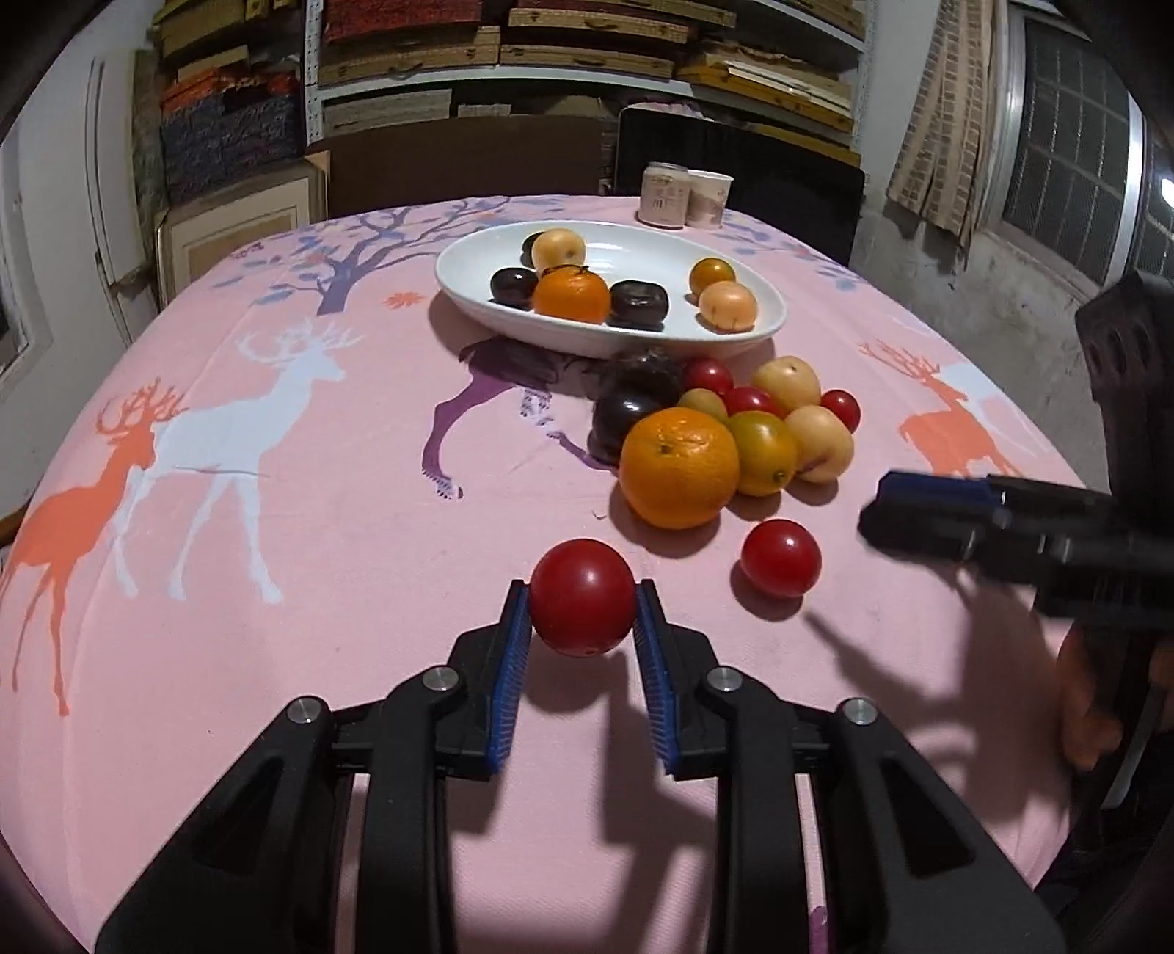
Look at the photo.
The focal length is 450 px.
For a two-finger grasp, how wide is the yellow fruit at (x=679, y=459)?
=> 45mm
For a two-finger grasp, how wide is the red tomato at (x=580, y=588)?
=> 26mm
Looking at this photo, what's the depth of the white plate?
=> 384mm
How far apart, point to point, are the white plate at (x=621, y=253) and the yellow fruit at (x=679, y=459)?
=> 309mm
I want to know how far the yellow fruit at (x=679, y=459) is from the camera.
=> 155mm
